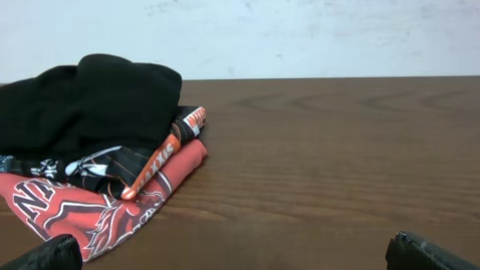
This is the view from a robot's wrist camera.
[request] Do you know how far the fingertips are from the dark cloth at (117, 169) in inches?
[reply] About 8.8 inches.
[request] Need the left-right offset of the black garment at (97, 104) wrt the fingertips. In inches, please.
[reply] 5.3 inches left.
[request] depth of the black garment at (97, 104)
In inches, please.
[reply] About 12.5 inches.
